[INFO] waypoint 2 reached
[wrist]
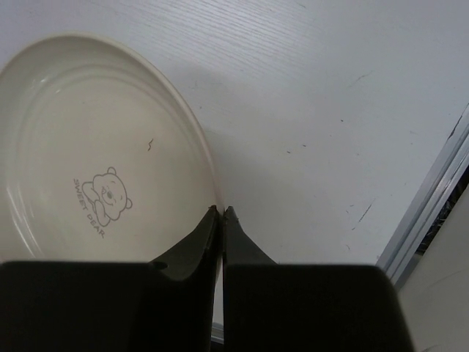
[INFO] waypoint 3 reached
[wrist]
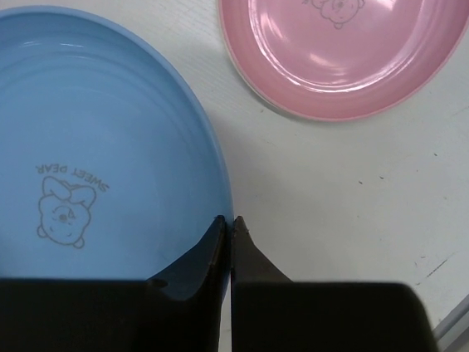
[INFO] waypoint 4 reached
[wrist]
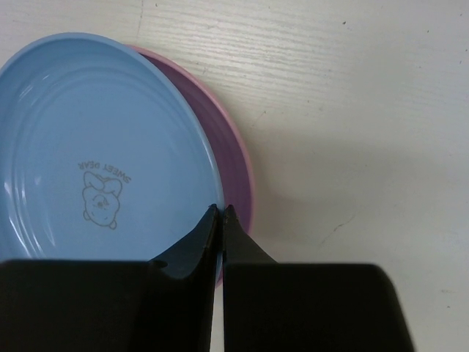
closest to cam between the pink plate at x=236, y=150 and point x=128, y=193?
point x=128, y=193

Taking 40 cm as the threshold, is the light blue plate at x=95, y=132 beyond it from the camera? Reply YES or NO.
NO

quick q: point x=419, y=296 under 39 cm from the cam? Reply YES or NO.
YES

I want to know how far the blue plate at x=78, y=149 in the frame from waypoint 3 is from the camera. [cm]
17.0 cm

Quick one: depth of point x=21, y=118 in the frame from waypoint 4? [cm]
17.6 cm

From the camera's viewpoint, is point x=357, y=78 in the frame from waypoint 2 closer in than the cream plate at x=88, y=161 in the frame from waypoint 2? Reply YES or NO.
NO

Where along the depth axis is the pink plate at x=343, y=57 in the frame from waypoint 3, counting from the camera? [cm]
30.0 cm

